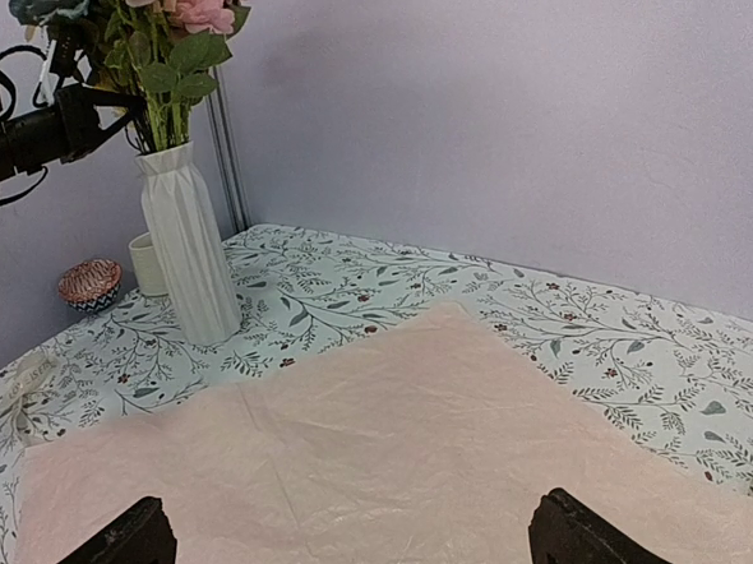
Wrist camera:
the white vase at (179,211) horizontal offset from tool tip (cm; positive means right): -17.9
